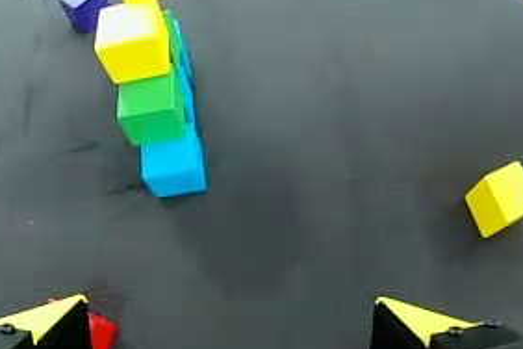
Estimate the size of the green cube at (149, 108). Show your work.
Physical size ~ 3.3 cm
Endpoints: (117, 117), (182, 101)
Apparent size = sqrt((182 - 117)**2 + (117 - 101)**2) = 67 px
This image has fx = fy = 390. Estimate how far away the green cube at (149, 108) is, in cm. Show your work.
Distance = focal length * physical size / apparent size = 390 * 3.3 / 67 = 19.2 cm
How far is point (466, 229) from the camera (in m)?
0.20
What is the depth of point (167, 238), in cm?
21.9
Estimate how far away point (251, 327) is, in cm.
19.2
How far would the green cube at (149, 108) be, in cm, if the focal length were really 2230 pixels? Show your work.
Distance = focal length * physical size / apparent size = 2230 * 3.3 / 67 = 109.8 cm
